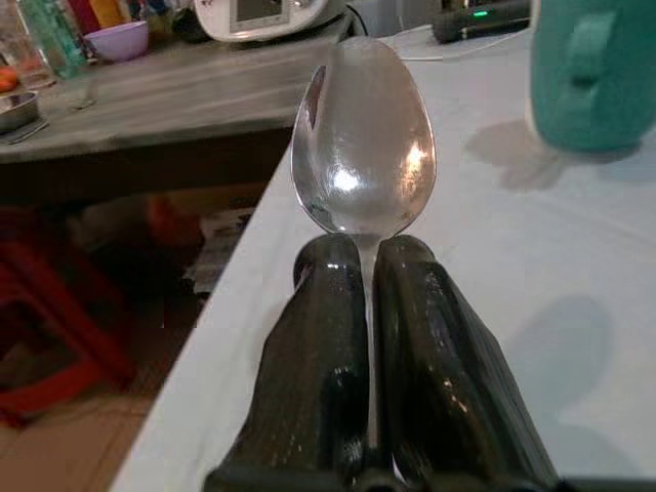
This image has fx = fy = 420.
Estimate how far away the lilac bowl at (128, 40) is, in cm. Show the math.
Physical span ~ 11.5 cm
Edges: (96, 49), (147, 36)
Apparent span = sqrt((147 - 96)**2 + (49 - 36)**2) = 53 px
Distance from the camera = focal length * physical span / apparent span = 420 * 11.5 / 53 = 91.1 cm
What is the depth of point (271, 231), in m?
0.267
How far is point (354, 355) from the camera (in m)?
0.063
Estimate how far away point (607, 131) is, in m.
0.237
